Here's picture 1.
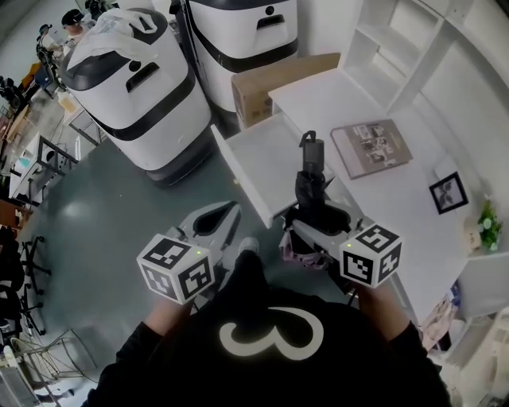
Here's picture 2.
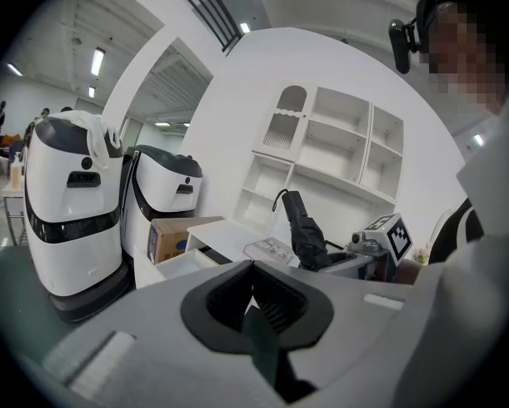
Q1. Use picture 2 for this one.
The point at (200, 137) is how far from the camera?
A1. About 51.3 inches.

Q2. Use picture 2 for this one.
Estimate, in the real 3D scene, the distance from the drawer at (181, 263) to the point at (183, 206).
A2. About 21.3 inches.

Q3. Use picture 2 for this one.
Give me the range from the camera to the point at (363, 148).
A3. About 24.1 inches.

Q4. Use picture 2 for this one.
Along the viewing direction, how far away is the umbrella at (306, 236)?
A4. About 7.1 inches.

